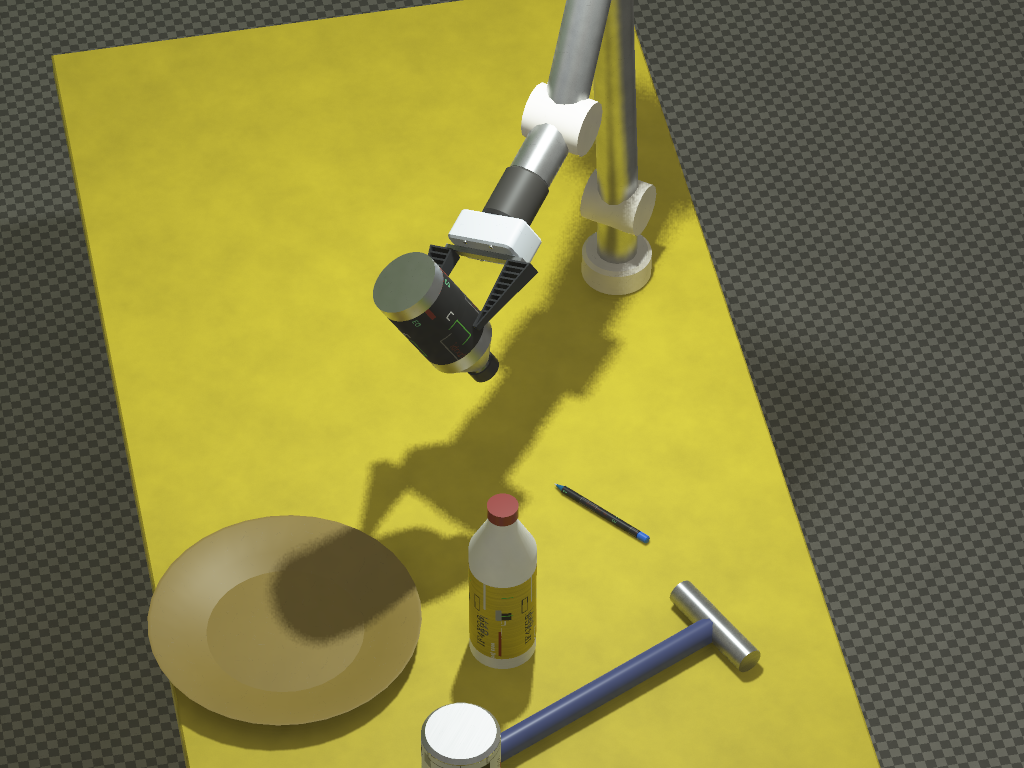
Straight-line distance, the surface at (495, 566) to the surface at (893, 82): 2.0 m.
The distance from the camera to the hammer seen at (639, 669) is 4.1 m.
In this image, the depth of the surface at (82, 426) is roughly 5.5 m.
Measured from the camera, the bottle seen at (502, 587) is 4.1 m away.
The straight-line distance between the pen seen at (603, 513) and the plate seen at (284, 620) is 0.3 m.
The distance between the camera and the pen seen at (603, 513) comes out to 4.3 m.
